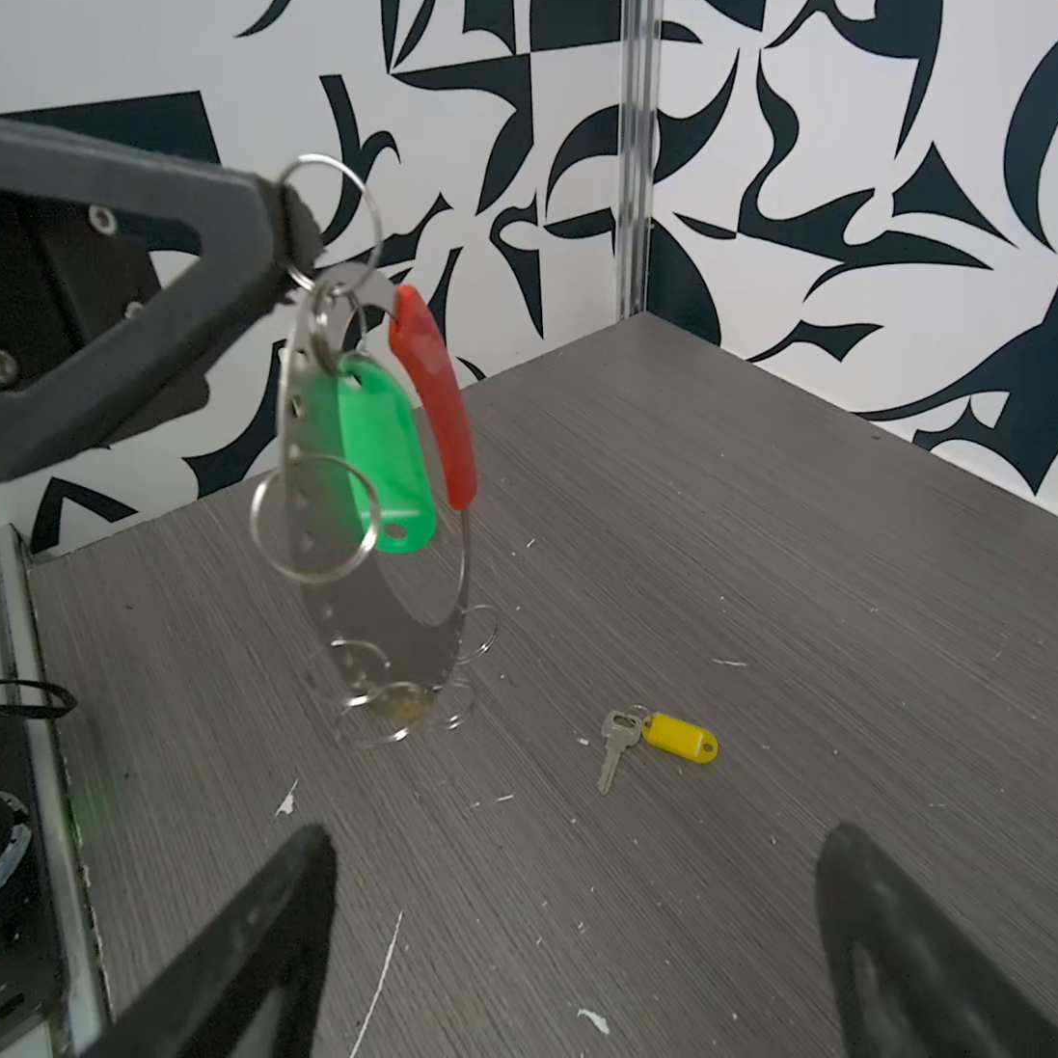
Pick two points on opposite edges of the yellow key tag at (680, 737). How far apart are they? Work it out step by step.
Physical span ≈ 4.8 cm
Opposite edges: (644, 724), (717, 752)
Span in the image = √((717 − 644)² + (752 − 724)²) = 78 px
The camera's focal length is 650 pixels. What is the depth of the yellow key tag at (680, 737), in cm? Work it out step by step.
Distance from the camera = focal length × physical span / span in the image = 650 × 4.8 / 78 = 40.0 cm
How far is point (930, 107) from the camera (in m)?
0.563
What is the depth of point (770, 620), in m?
0.483
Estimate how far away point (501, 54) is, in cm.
67.0
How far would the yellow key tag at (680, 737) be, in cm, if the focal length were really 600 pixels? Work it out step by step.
Distance from the camera = focal length × physical span / span in the image = 600 × 4.8 / 78 = 36.9 cm
